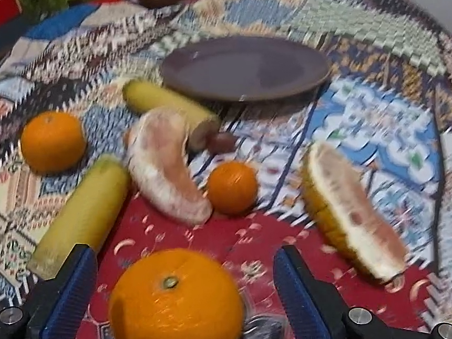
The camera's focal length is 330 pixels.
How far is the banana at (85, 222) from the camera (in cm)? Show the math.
Real size ≈ 3.7 cm
Edges: (63, 207), (107, 236)
Size in the image = √((107 − 63)² + (236 − 207)²) = 53 px
Distance from the camera = focal length × real size / size in the image = 330 × 3.7 / 53 = 23.0 cm
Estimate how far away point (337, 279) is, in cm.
17.5
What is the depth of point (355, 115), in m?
0.273
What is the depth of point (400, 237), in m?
0.184
